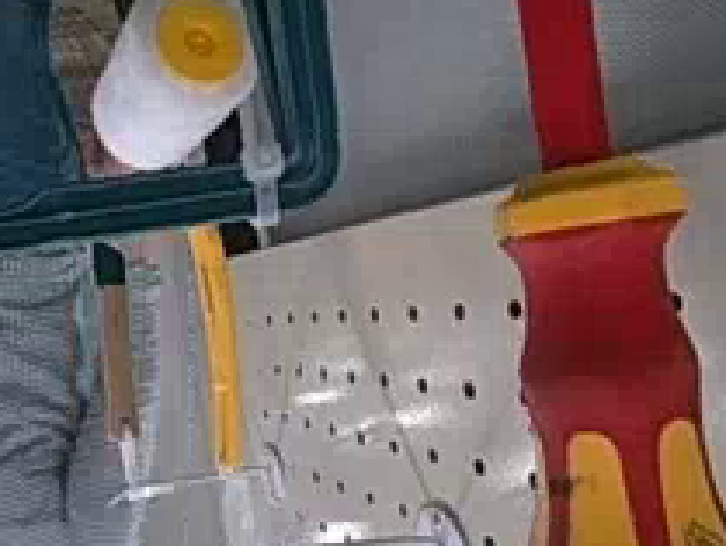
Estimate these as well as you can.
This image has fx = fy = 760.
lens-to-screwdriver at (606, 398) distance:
103 millimeters
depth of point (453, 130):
320 millimeters
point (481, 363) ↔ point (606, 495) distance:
171 millimeters
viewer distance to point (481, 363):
274 millimeters
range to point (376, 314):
334 millimeters
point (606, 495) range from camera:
103 millimeters
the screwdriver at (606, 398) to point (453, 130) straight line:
230 millimeters
